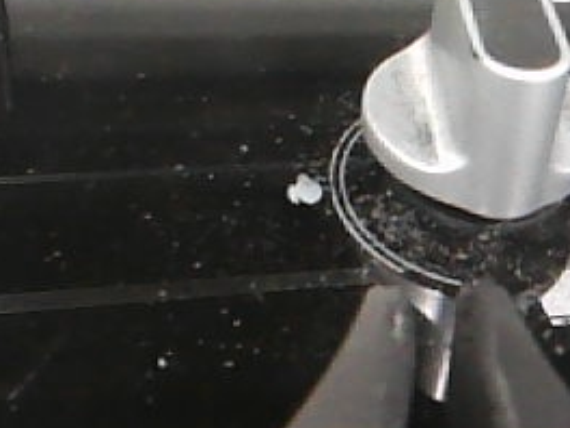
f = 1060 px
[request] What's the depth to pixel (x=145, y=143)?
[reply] About 197 mm from the camera.
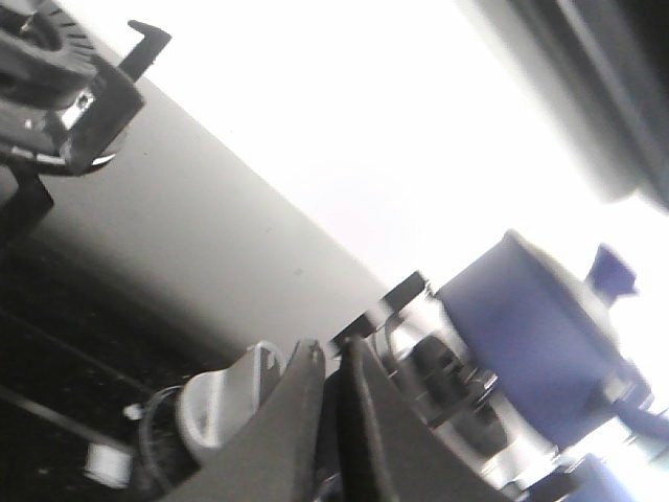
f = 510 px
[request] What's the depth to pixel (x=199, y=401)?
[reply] About 192 mm from the camera.
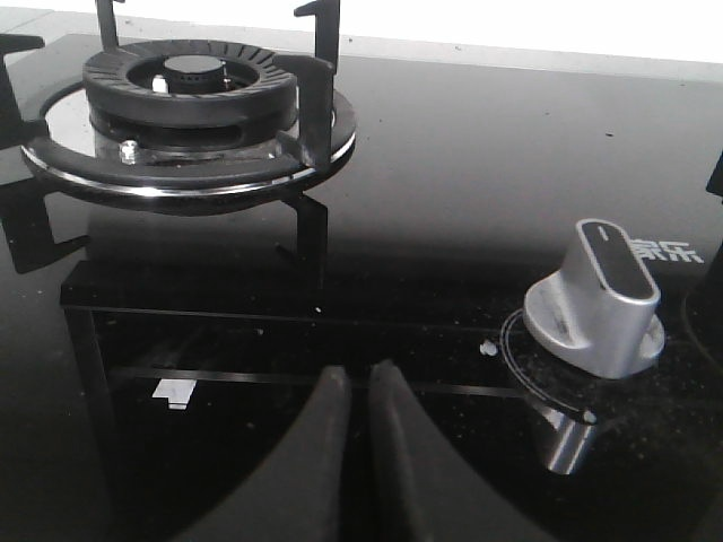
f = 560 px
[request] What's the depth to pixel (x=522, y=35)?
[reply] About 560 mm from the camera.
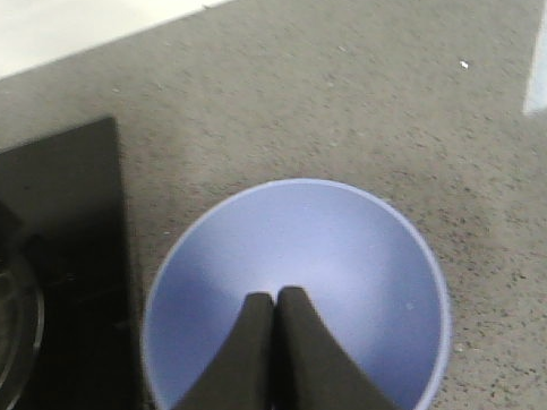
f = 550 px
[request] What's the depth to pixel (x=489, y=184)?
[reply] About 363 mm from the camera.
